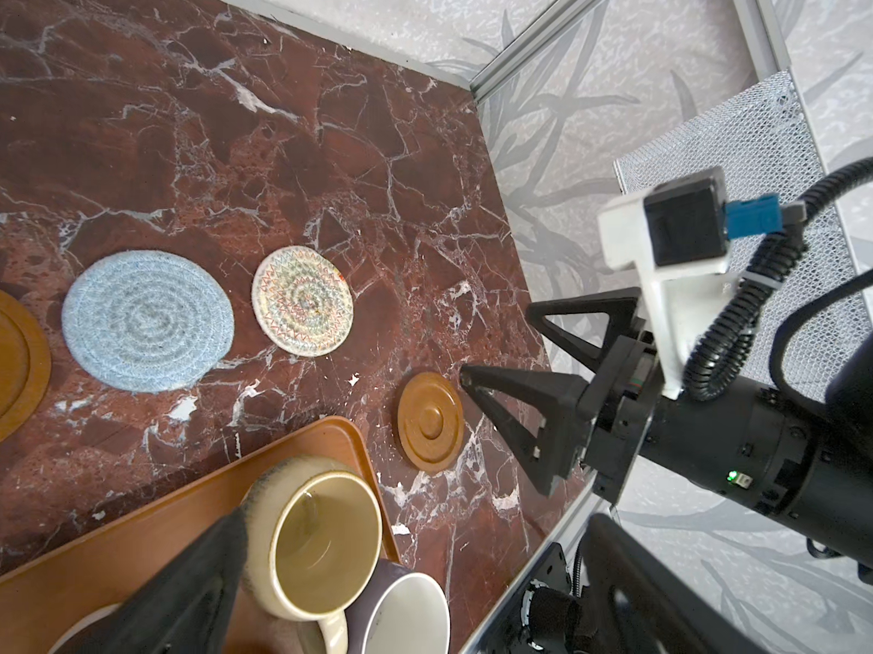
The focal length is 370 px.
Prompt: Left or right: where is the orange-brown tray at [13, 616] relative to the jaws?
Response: I'm going with left.

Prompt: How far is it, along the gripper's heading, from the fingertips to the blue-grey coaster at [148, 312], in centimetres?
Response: Approx. 19.8 cm.

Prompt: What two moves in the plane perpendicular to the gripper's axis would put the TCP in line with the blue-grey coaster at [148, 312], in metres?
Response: Aligning the claw with the blue-grey coaster at [148, 312] in the gripper's own frame takes 0.201 m to the left and 0.030 m down.

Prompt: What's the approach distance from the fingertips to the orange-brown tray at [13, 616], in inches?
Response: Looks like 2.4 in.

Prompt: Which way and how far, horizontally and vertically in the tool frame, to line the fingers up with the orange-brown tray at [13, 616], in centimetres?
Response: Move the gripper 23.0 cm to the left and 14.8 cm down.

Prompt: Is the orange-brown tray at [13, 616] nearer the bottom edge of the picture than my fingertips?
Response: Yes.

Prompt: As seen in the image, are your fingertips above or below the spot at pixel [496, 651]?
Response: The fingertips appear above the spot at pixel [496, 651] in the image.

